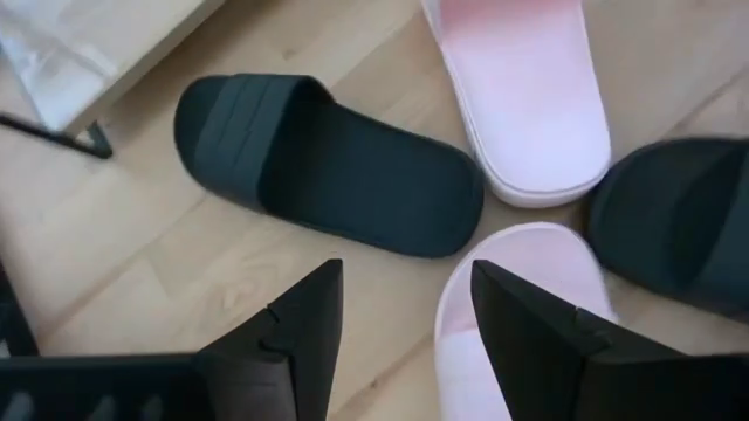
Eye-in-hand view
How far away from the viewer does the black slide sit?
about 26.3 cm
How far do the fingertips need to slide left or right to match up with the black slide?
4.5 cm left
